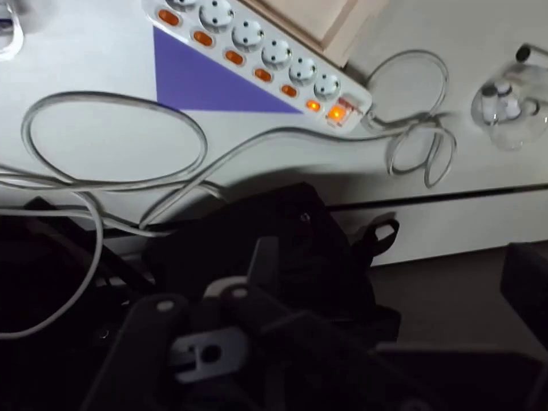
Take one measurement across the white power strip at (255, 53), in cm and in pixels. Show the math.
True span ≈ 7.2 cm
Edge pixels: (242, 76), (273, 25)
Span in pixels = √((273 - 242)² + (76 - 25)²) = 60 px
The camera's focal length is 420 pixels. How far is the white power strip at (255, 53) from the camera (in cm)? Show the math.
Depth = focal length · true span / span in pixels = 420 · 7.2 / 60 = 50.4 cm
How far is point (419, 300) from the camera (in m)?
0.84
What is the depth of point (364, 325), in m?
0.60
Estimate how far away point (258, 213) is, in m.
0.63
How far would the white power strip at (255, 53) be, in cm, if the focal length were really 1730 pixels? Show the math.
Depth = focal length · true span / span in pixels = 1730 · 7.2 / 60 = 207.6 cm
